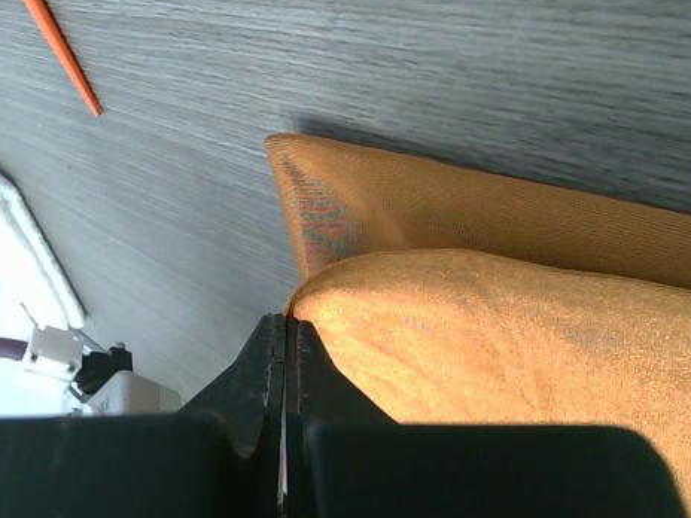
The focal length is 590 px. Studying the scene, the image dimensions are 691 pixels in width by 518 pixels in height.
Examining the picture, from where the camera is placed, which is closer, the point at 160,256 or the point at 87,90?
the point at 87,90

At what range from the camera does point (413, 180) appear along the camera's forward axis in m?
0.152

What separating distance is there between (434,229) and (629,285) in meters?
0.048

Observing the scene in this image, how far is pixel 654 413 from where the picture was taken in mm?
136

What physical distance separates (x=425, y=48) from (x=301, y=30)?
1.50 inches

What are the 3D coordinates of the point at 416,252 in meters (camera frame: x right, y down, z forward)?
(0.018, -0.002, 0.155)

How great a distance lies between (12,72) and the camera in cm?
30.1

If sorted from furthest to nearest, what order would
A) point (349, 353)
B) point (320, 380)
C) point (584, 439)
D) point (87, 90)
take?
point (87, 90), point (349, 353), point (320, 380), point (584, 439)

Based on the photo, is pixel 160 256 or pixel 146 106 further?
pixel 160 256

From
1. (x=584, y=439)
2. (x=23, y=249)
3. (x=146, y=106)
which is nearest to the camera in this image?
(x=584, y=439)

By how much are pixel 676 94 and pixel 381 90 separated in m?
0.067

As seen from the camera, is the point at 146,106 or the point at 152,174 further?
the point at 152,174

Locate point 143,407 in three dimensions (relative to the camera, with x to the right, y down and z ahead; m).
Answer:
(-0.066, 0.048, 0.186)

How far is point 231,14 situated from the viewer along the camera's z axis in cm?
16.7

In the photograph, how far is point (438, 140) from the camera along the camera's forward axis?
149 mm

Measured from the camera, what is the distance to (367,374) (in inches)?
7.45

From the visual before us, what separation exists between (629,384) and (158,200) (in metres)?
0.219

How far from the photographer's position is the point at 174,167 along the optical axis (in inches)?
9.76

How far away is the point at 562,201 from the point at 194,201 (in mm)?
170

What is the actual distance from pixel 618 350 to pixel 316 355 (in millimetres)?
69

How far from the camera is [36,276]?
1.630ft

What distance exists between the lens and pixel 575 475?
0.034 m

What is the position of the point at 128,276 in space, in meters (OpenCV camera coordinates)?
(-0.148, 0.012, 0.388)
